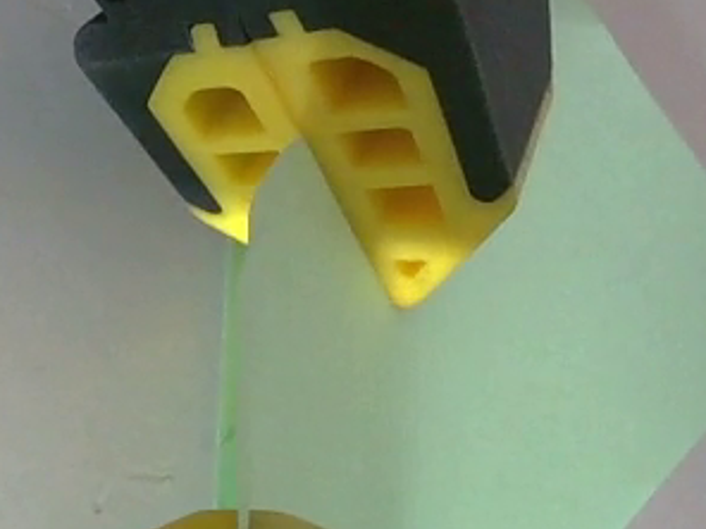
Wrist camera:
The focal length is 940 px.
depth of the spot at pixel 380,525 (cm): 15.5
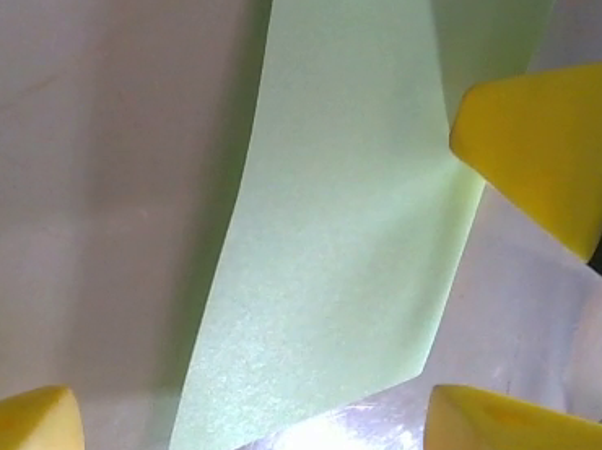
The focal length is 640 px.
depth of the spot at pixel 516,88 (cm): 12.0
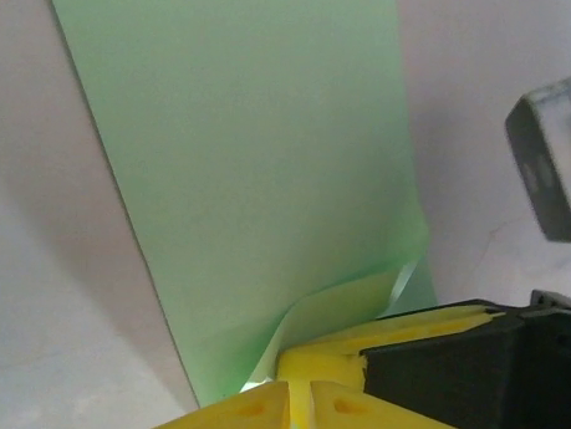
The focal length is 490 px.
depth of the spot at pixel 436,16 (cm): 16.6
